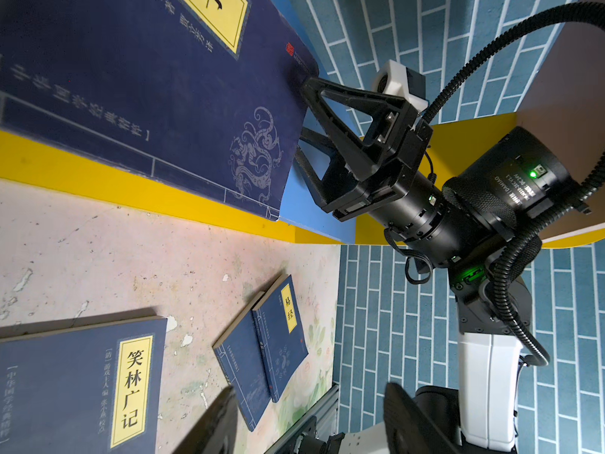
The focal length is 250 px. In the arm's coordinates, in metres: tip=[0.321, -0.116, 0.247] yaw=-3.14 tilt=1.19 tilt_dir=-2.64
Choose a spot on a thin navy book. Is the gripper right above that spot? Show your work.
Thin navy book: pixel (235, 347)
Spot straight below the gripper: (19, 323)
Offset right in the image ≈ 0.224 m
Offset up in the image ≈ -0.090 m
Image right, in the arm's axes = (cos(yaw), sin(yaw)) = (cos(-3.14), sin(-3.14)) = (-1.000, -0.002)
Image up, in the arm's axes = (-sin(yaw), cos(yaw)) = (0.002, -1.000)
Move = offset right × image right + offset up × image up = 0.224 × (-1.000, -0.002) + (-0.090) × (0.002, -1.000) = (-0.224, 0.090) m
Goal = tip + move = (0.321, -0.116) + (-0.224, 0.090) = (0.097, -0.026) m
Distance to move = √((-0.224)² + 0.090²) = 0.241 m
Lined up (within 0.02 m)? 0.241 ≥ 0.02, so no
